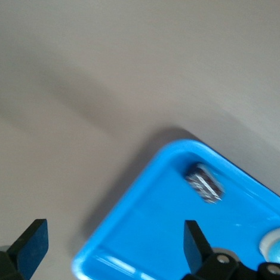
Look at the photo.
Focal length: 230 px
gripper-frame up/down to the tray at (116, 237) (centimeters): 8.6 down
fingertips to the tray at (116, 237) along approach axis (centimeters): 16.3
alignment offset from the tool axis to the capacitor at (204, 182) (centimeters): 9.7 right, 0.9 up
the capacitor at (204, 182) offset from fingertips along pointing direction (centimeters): 10.7
